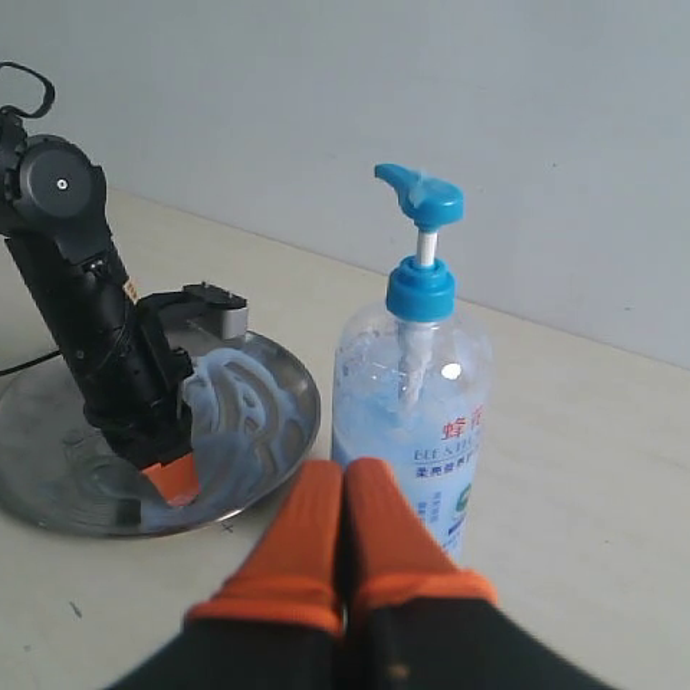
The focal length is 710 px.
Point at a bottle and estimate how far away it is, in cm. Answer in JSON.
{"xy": [417, 417], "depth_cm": 37.1}
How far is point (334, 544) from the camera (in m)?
0.092
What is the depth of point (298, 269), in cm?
82.2
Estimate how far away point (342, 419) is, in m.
0.404
